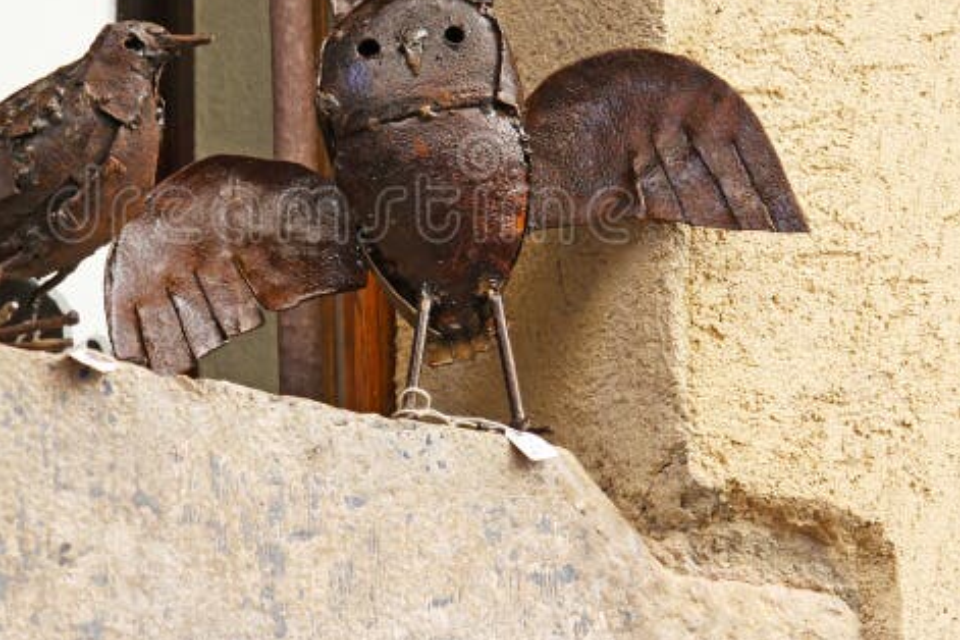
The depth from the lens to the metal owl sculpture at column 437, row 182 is 1.5 m.
